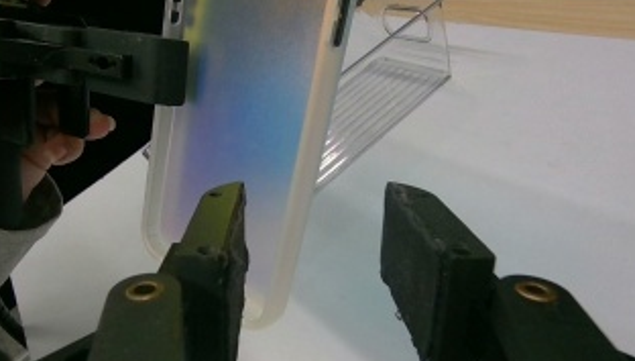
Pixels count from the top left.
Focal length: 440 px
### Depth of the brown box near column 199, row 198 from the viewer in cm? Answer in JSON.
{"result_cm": null}

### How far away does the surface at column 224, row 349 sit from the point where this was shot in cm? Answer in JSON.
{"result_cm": 7.1}

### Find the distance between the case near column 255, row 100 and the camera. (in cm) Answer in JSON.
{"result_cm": 15.1}

